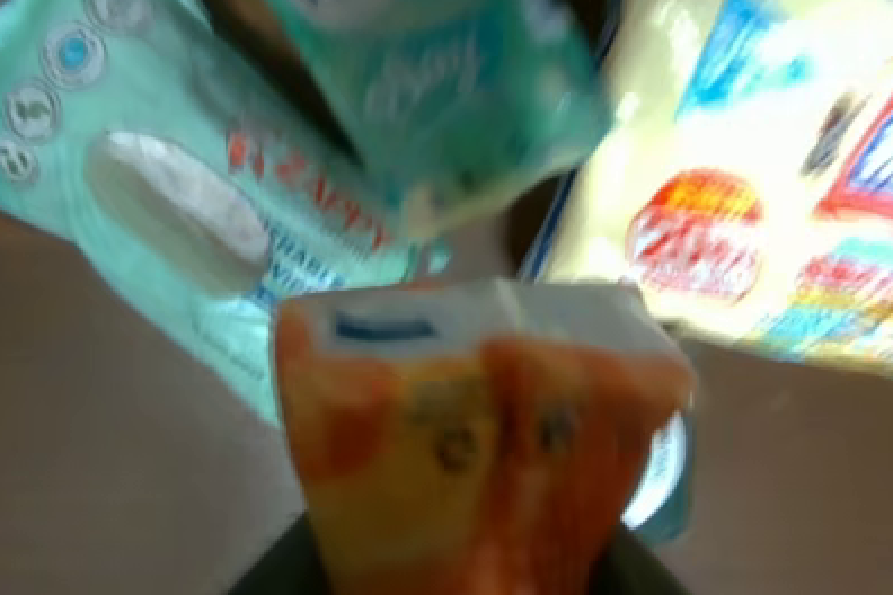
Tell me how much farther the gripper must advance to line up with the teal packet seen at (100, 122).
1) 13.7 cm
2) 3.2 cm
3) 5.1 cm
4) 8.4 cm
4) 8.4 cm
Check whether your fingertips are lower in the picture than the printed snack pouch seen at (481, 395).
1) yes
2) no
1) yes
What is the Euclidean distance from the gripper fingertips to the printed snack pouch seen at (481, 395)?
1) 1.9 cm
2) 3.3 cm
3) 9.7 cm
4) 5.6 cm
2) 3.3 cm
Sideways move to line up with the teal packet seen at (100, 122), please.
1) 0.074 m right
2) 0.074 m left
2) 0.074 m left
